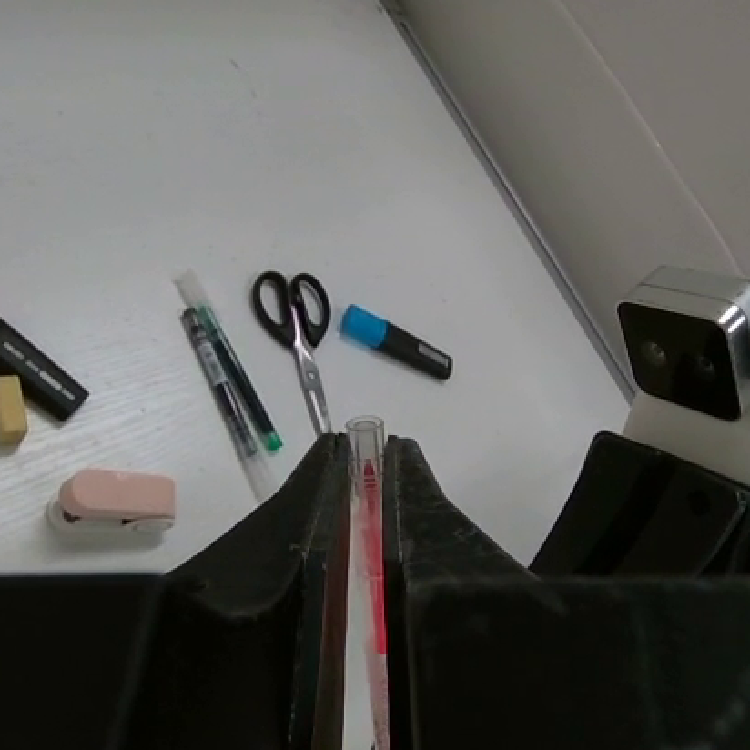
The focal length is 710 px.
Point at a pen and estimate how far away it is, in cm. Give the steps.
Position in the image: (195, 297)
Edge pixels: (183, 275), (274, 450)
Apparent size = sqrt((274 - 183)**2 + (450 - 275)**2) = 197 px
Physical size ~ 14.0 cm
Depth = focal length * physical size / apparent size = 710 * 14.0 / 197 = 50.5 cm
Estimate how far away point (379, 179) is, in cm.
68.0
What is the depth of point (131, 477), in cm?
38.6
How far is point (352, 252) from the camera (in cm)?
61.3
